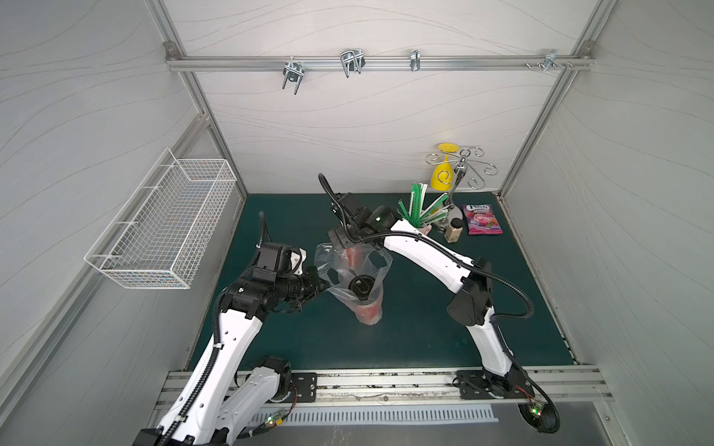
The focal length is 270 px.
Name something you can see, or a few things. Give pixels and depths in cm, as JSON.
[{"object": "white wire basket", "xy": [160, 239], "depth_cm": 69.4}, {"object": "yellow hanging cup", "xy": [444, 170], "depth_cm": 104.6}, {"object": "metal spiral cup stand", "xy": [450, 211], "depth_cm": 110.6}, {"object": "pink snack packet", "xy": [481, 219], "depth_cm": 111.9}, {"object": "green straws bundle", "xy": [418, 218], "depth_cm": 103.2}, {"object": "small brown bottle", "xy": [453, 231], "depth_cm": 102.0}]
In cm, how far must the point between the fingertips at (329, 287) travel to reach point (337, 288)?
2.5
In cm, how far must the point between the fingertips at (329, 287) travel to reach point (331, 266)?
6.9
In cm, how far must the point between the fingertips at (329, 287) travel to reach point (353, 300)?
7.2
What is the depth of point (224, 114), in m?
0.975
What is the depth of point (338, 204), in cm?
62.2
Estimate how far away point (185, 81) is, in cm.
85.6
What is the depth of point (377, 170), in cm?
117.2
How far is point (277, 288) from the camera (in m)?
0.547
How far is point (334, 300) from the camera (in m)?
0.710
